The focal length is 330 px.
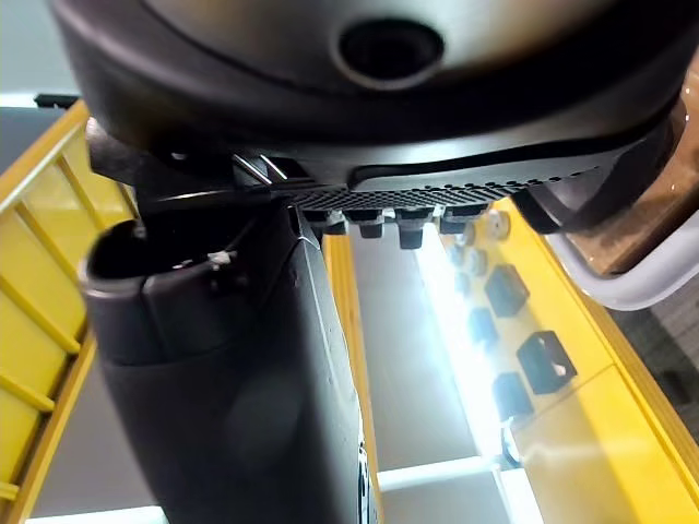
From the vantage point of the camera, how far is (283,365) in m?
0.06

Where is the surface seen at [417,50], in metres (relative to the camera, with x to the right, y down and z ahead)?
(0.008, -0.029, 0.043)

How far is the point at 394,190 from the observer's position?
0.07 metres

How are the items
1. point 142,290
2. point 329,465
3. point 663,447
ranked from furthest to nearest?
point 663,447, point 329,465, point 142,290

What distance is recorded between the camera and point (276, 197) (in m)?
0.07

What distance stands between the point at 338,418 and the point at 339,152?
0.06 m

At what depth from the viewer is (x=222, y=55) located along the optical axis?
0.140 ft

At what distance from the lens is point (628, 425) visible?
59.7cm

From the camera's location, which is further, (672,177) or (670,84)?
(672,177)

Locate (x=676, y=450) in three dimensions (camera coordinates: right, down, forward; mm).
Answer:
(513, 293, 512)

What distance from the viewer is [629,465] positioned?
593mm

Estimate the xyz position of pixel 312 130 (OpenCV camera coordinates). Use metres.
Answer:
(-0.007, -0.020, 0.048)

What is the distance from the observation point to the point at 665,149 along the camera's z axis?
0.752ft

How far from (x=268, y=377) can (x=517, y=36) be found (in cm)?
6.1

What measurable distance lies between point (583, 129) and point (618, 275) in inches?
12.27

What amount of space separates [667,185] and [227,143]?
316mm

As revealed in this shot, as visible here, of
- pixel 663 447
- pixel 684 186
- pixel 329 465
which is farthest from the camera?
pixel 663 447

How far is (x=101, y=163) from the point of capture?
6.0 centimetres

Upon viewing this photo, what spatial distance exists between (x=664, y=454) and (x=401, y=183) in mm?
753

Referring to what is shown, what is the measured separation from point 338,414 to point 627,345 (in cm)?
75.8

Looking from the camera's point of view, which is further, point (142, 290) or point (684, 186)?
point (684, 186)

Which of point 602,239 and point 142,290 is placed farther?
point 602,239

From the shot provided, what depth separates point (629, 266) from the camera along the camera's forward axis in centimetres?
28.1
